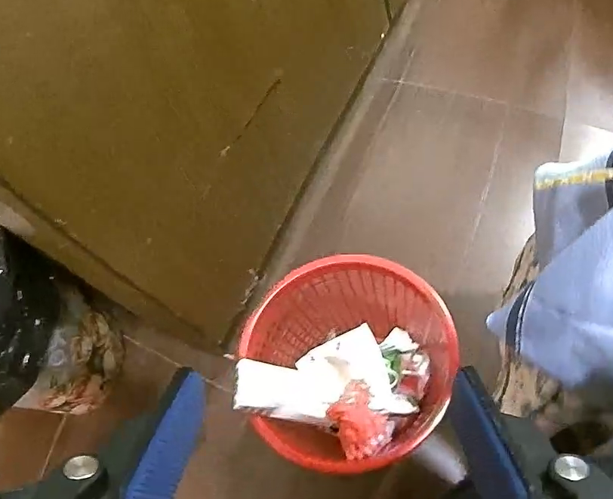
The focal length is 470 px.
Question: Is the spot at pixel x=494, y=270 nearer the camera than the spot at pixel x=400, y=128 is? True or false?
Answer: True

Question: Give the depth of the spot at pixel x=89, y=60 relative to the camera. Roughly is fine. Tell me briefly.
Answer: Looks like 28 centimeters.

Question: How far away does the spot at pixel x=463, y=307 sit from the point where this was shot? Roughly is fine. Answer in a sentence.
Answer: The spot at pixel x=463, y=307 sits about 59 centimeters away.

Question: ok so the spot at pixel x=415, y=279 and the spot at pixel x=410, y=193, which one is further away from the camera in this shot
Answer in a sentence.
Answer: The spot at pixel x=410, y=193 is deeper.

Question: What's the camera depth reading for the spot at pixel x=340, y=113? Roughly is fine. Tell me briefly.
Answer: Estimated at 69 centimeters.

